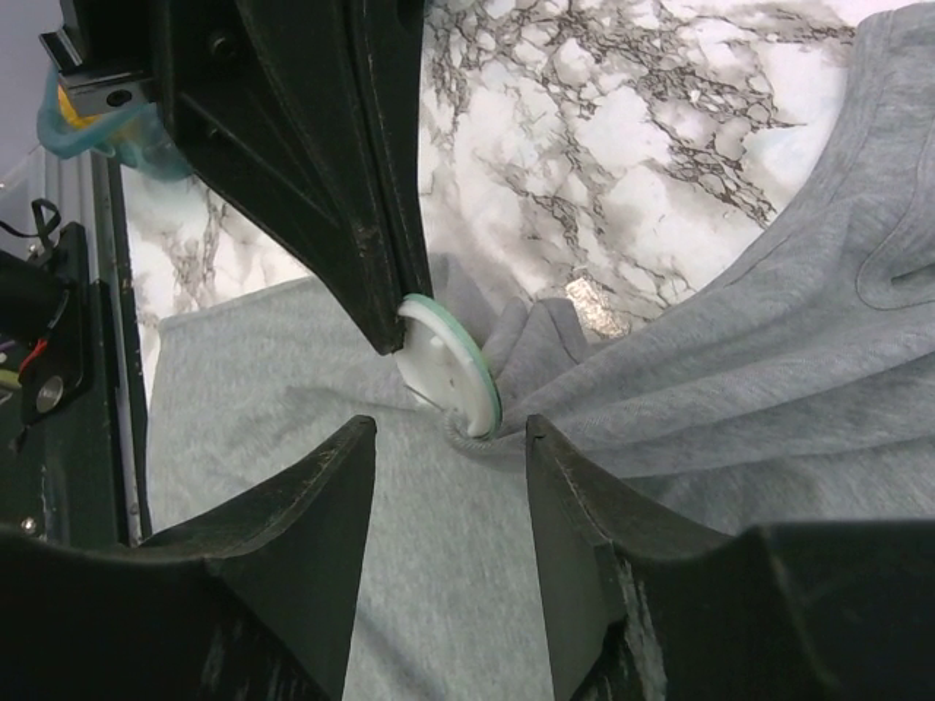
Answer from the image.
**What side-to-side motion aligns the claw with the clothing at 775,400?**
10.5 centimetres to the right

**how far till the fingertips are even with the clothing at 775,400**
approximately 2.6 centimetres

